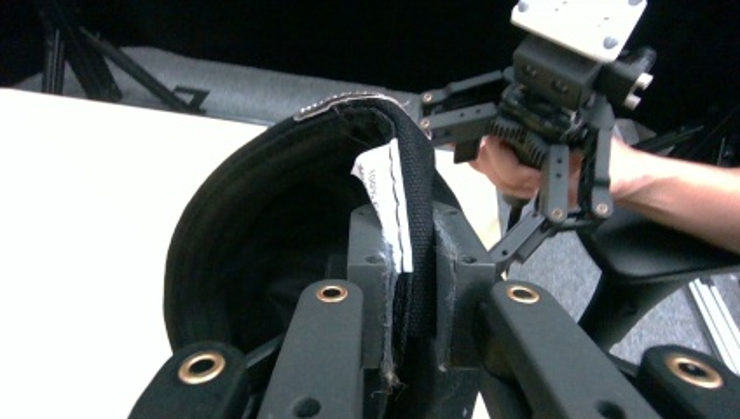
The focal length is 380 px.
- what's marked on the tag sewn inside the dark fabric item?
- small printed text
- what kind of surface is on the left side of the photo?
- a plain white tabletop
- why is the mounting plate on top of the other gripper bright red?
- it isn't red, it's white
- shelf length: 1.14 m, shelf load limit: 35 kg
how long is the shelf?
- 1.14 m
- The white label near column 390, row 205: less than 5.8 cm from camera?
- no
